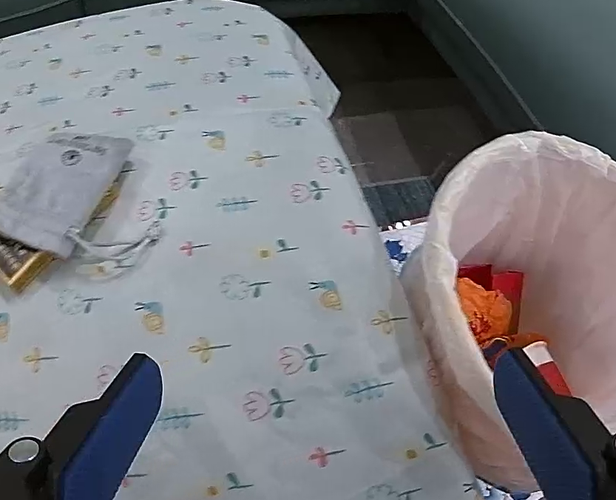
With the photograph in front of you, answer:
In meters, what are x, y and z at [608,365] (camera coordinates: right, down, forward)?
(0.273, 0.110, 0.341)

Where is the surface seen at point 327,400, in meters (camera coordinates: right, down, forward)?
(0.010, 0.075, 0.219)

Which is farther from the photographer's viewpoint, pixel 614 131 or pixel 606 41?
pixel 606 41

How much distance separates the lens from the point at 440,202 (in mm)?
255

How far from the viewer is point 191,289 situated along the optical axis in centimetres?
24.6

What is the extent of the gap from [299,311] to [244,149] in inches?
4.86

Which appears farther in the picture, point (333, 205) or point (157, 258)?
point (333, 205)

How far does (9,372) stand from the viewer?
20.6 cm

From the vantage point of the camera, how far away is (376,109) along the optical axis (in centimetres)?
99.5

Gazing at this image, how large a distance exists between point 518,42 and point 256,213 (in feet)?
1.829

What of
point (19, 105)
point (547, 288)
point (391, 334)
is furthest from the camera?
point (547, 288)

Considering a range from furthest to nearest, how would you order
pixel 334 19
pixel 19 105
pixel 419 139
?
pixel 334 19 → pixel 419 139 → pixel 19 105

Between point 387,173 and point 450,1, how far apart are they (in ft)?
1.201

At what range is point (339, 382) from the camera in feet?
0.736

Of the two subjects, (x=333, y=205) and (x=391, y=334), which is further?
(x=333, y=205)

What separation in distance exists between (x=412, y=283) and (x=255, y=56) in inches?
9.27

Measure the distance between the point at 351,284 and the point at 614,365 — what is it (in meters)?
0.277

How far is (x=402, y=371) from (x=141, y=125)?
0.794ft

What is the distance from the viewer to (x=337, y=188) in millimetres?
290

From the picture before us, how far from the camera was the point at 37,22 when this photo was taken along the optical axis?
658 millimetres

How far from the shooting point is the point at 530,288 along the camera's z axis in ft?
1.354

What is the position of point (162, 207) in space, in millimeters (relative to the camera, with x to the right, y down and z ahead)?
(-91, -25, 272)

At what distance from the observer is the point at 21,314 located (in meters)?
0.225
